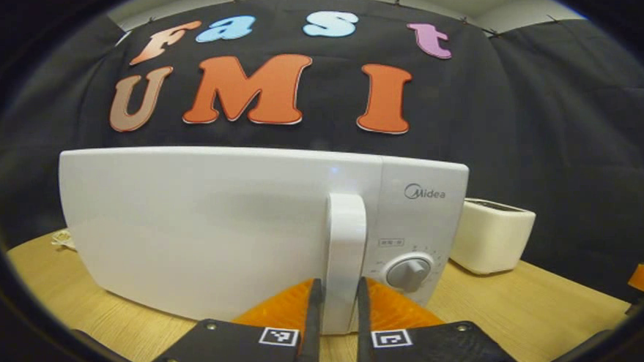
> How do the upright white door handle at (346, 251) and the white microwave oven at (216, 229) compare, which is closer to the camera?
The upright white door handle
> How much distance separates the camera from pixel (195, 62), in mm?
About 624 mm
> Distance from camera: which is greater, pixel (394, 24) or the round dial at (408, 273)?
Pixel (394, 24)
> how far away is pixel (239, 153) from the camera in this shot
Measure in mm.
About 144 mm
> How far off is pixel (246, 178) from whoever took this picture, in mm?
About 147 mm
